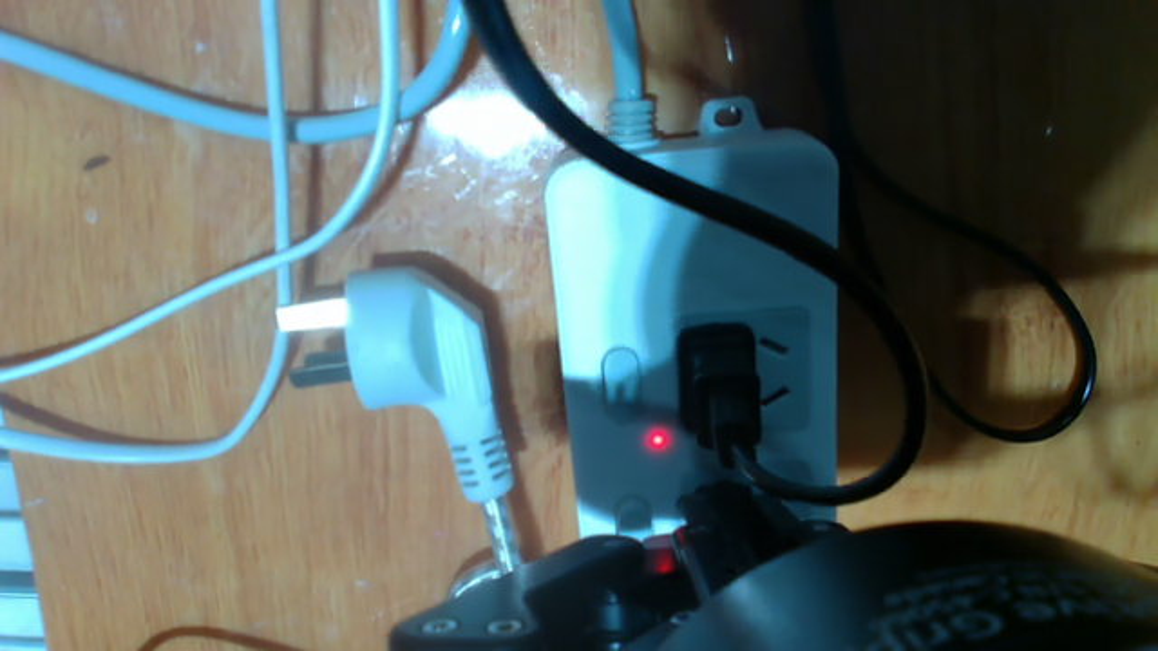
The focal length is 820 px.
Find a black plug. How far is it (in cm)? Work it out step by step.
Pixel: (713, 346)
Opposite edges: (715, 324), (724, 465)
Apparent size = sqrt((724 - 715)**2 + (465 - 324)**2) = 141 px
True size ~ 3.4 cm
Distance from the camera = focal length * true size / apparent size = 820 * 3.4 / 141 = 19.8 cm
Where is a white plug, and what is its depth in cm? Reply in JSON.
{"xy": [411, 362], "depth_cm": 20.3}
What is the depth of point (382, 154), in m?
0.20
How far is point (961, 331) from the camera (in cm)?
23.6
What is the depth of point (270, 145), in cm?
21.9
